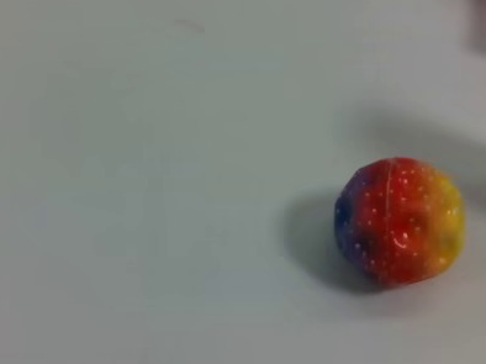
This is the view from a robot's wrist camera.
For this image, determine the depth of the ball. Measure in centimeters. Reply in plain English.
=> The distance from the camera to the ball comes out to 37.0 cm.
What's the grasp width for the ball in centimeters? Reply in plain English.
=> The physical width of the ball comes out to 6.4 cm.
